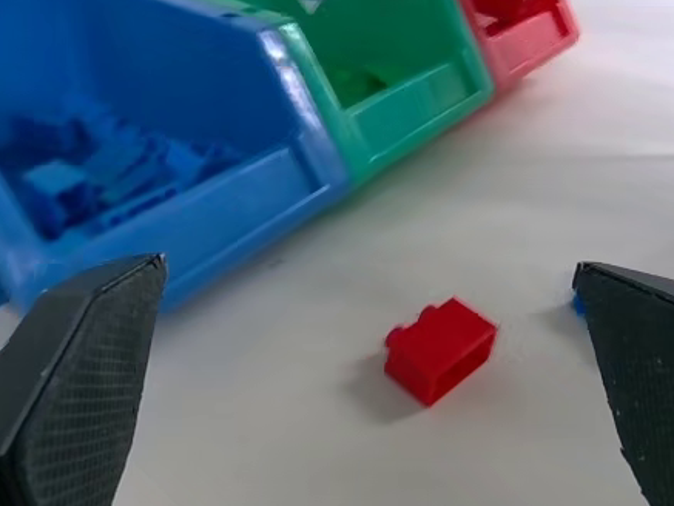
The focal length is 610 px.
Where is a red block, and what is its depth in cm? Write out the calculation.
Pixel: (440, 350)
Endpoints: (395, 381), (478, 314)
Span in the image = sqrt((478 - 395)^2 + (381 - 314)^2) = 107 px
Actual span ≈ 3.6 cm
Distance = focal length * actual span / span in the image = 610 * 3.6 / 107 = 20.5 cm
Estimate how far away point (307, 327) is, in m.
0.21
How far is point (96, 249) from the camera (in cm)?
17.1
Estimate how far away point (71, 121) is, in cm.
28.9
